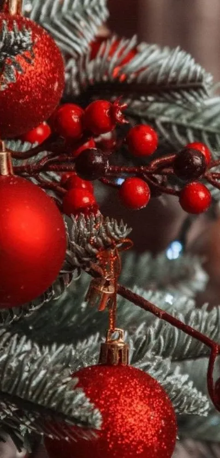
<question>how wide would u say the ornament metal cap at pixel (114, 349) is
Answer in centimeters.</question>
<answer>It measures about 1.2 cm.</answer>
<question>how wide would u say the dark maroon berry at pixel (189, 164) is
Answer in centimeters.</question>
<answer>It measures about 1.4 cm.</answer>
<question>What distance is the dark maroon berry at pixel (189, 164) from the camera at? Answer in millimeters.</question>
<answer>The depth is 394 mm.</answer>
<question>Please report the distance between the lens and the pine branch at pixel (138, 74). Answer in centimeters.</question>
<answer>50.5 cm, roughly.</answer>
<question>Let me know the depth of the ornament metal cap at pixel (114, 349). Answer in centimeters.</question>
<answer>Its depth is about 39.6 cm.</answer>
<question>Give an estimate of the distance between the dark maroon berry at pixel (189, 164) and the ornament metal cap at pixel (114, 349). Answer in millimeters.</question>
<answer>About 86 mm, straight-line.</answer>
